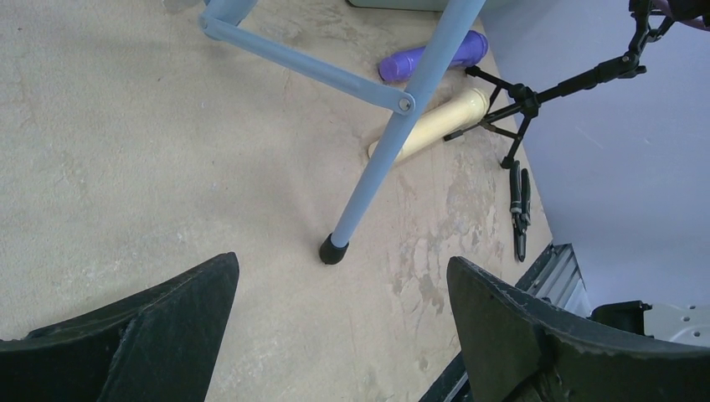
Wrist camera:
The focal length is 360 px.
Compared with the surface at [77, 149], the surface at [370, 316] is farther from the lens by 12.2 cm.
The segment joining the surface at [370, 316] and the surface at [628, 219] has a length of 56.5 cm.
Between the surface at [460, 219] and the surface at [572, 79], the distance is 21.6 cm.
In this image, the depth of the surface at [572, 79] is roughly 43.4 cm.
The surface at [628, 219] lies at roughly 63.0 cm from the camera.
